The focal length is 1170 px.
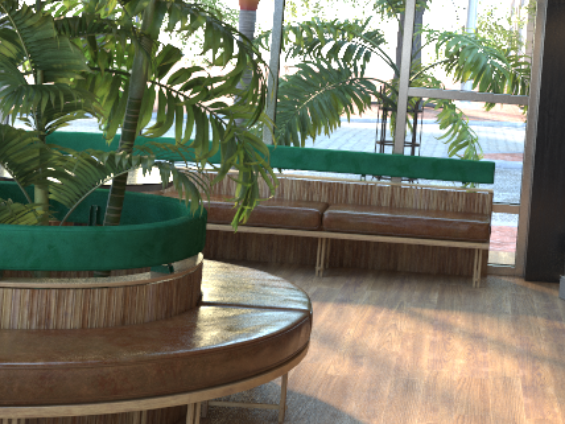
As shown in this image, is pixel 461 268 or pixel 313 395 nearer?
pixel 313 395

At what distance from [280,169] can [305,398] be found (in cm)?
355

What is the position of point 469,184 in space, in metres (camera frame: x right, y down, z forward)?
(1.37, -0.19, 8.74)

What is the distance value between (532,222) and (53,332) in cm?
460

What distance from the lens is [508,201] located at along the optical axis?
8709 mm

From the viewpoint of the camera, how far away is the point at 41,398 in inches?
170

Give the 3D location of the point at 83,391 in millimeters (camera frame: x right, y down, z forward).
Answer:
(-649, 595, 4346)

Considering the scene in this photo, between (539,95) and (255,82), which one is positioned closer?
(255,82)

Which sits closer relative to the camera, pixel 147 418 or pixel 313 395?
pixel 147 418

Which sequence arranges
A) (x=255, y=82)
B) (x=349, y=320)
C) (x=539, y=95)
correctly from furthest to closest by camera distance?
(x=539, y=95), (x=349, y=320), (x=255, y=82)

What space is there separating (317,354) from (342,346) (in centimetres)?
22

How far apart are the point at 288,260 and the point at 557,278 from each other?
1.97m

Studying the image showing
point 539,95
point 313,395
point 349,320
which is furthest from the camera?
point 539,95

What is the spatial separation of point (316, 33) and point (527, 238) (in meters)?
2.18

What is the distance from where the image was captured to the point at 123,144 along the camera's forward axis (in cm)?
536

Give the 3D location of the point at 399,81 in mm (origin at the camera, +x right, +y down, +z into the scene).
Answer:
(842, -957, 8719)

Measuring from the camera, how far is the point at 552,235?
27.8ft

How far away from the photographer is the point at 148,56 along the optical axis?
520 cm

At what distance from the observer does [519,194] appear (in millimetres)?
8686

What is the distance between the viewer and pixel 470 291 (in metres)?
8.10

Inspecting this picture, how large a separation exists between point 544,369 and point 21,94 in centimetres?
305

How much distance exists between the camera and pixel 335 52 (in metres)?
8.77

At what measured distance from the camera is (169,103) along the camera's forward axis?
5.92m
